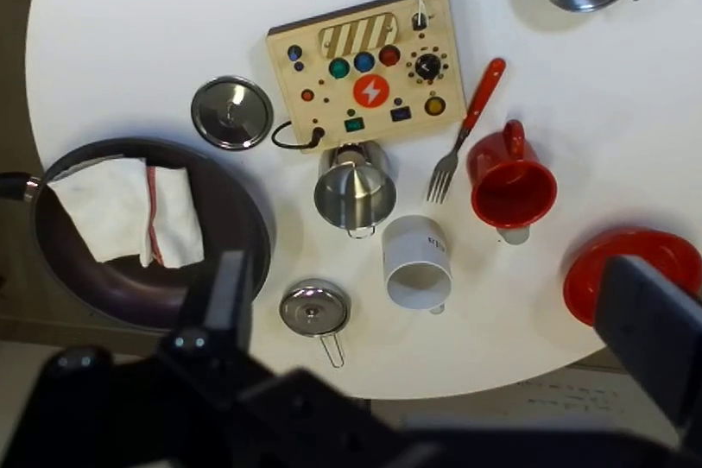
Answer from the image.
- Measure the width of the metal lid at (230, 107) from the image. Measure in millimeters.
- 99 millimeters
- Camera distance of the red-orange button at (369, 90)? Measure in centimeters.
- 69 centimeters
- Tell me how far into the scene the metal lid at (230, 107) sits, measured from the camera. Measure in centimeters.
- 76 centimeters
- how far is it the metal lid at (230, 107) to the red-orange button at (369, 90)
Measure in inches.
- 7 inches
